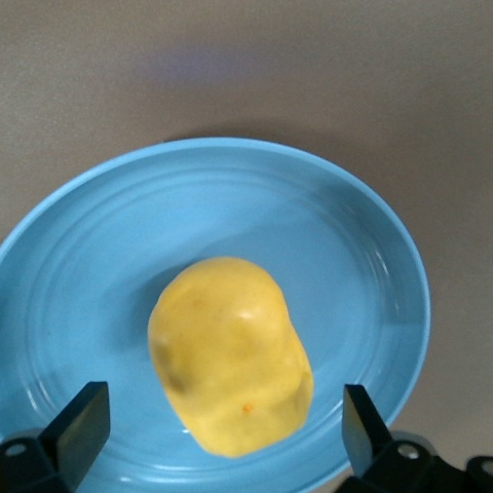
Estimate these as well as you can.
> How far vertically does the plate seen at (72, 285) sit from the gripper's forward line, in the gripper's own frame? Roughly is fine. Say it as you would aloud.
four centimetres up
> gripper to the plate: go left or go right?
left
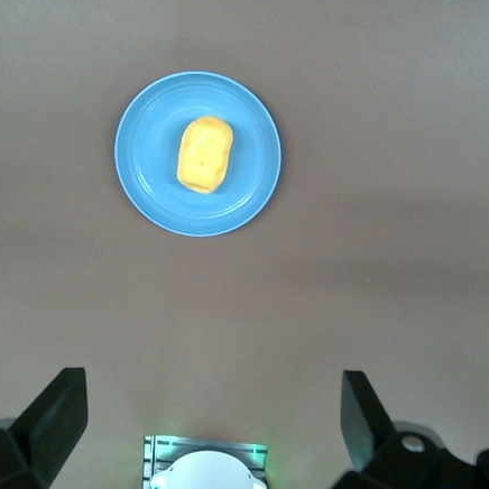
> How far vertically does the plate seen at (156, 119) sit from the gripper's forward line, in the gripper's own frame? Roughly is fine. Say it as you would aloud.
fourteen centimetres up
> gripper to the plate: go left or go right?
left
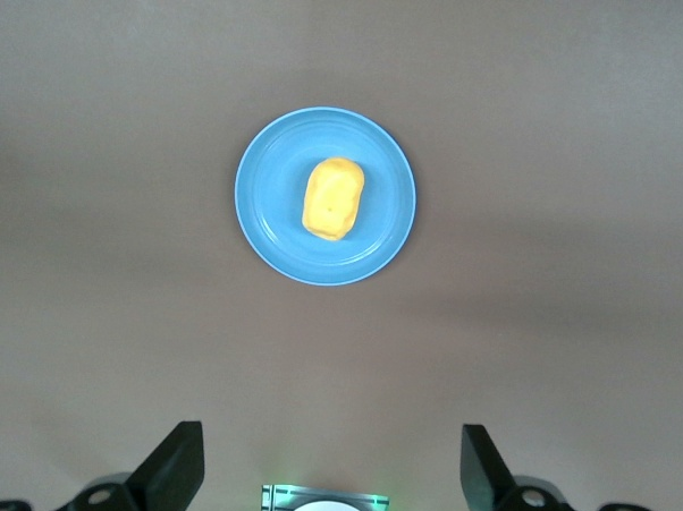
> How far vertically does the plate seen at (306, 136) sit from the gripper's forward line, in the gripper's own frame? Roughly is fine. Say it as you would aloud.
seventeen centimetres up
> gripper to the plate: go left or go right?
left
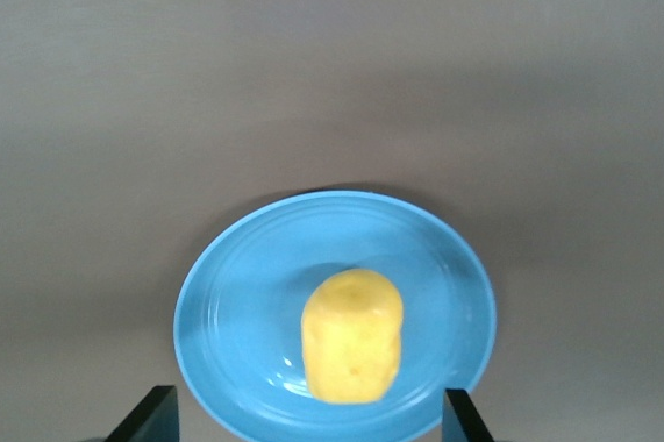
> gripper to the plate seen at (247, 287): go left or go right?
left
